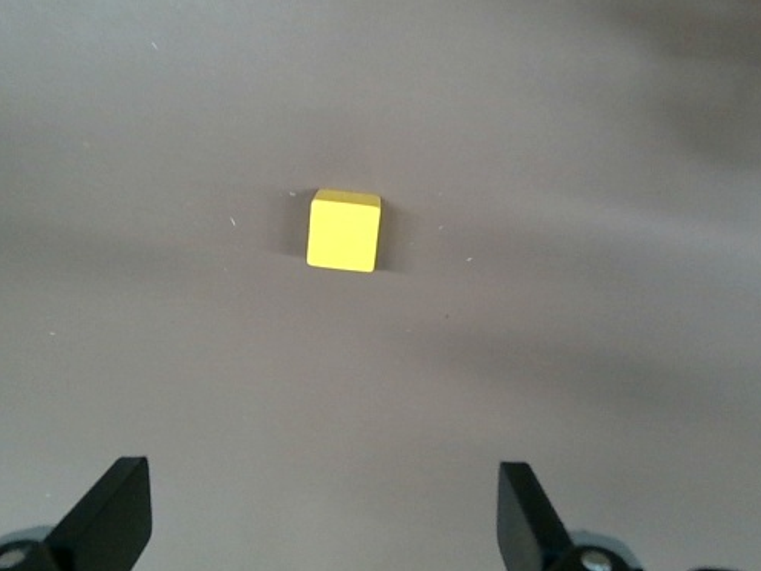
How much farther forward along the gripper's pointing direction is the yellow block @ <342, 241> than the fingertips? 27.1 cm
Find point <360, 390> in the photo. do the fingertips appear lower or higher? lower
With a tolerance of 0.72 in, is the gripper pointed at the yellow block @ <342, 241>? no
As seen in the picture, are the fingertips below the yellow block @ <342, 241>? yes
